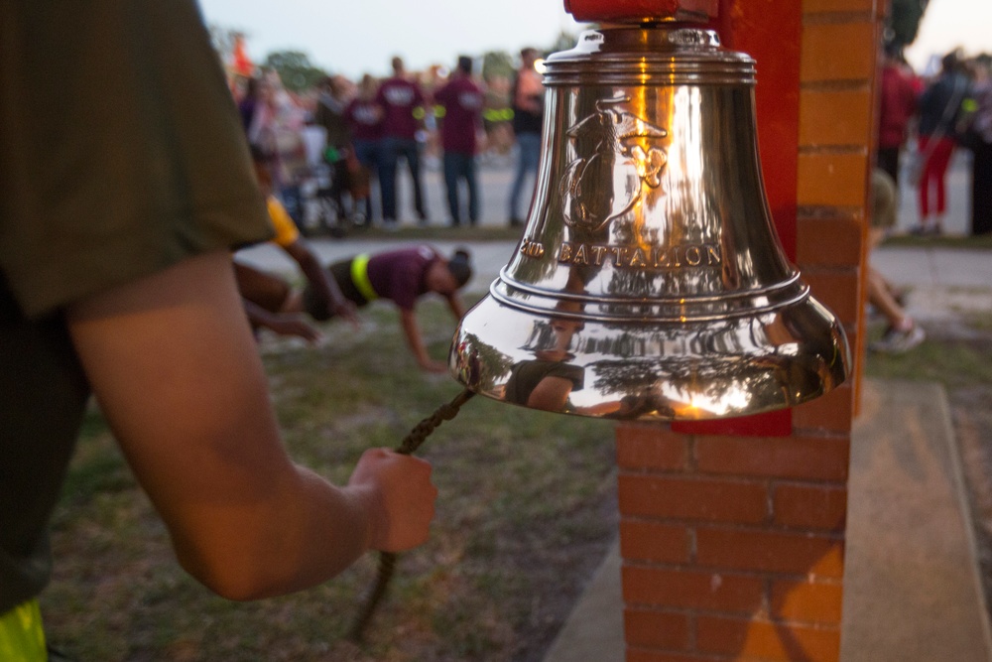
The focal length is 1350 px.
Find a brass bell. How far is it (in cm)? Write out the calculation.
Pixel: (649, 247)
Opposite edges: (646, 27), (652, 417)
Size in the image = sqrt((652 - 646)^2 + (417 - 27)^2) = 390 px
Real size: about 29.8 cm
Distance = focal length * real size / size in the image = 1350 * 29.8 / 390 = 103.2 cm
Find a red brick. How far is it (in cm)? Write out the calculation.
Pixel: (775, 457)
Opposite edges: (695, 453), (846, 459)
Size in the image = sqrt((846 - 695)^2 + (459 - 453)^2) = 151 px
Real size: about 18.4 cm
Distance = focal length * real size / size in the image = 1350 * 18.4 / 151 = 164.5 cm
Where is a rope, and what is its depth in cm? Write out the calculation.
Pixel: (390, 556)
Opposite edges: (356, 641), (465, 389)
Size in the image = sqrt((465 - 356)^2 + (641 - 389)^2) = 275 px
Real size: about 24.5 cm
Distance = focal length * real size / size in the image = 1350 * 24.5 / 275 = 120.3 cm
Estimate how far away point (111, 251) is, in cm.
89.3
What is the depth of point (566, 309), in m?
1.029
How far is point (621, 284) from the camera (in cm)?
102.8
